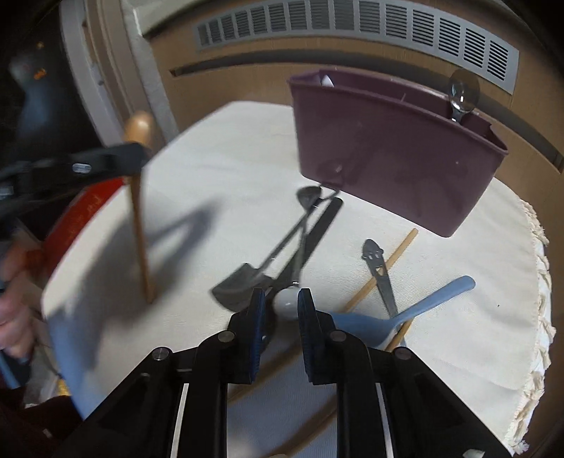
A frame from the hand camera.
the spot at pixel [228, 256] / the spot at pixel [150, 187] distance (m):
0.180
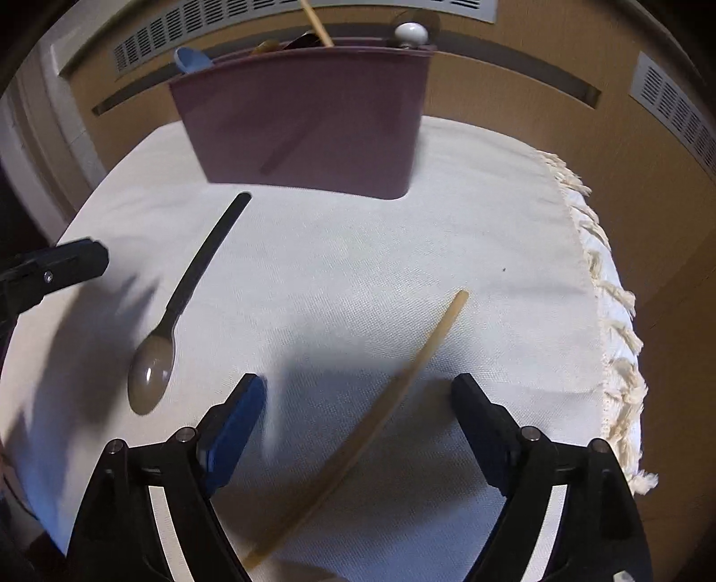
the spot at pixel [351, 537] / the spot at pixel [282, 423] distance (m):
0.059
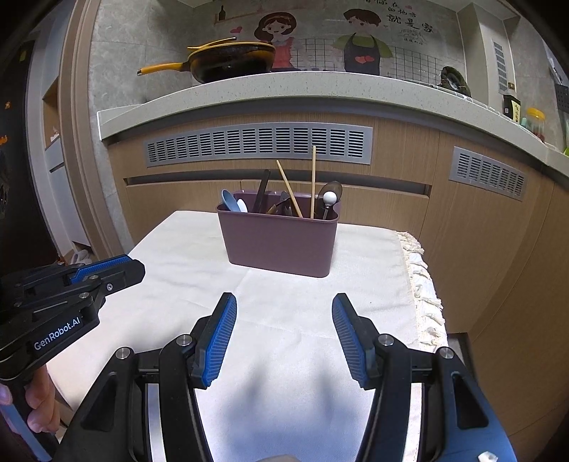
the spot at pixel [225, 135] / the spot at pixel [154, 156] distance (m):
0.240
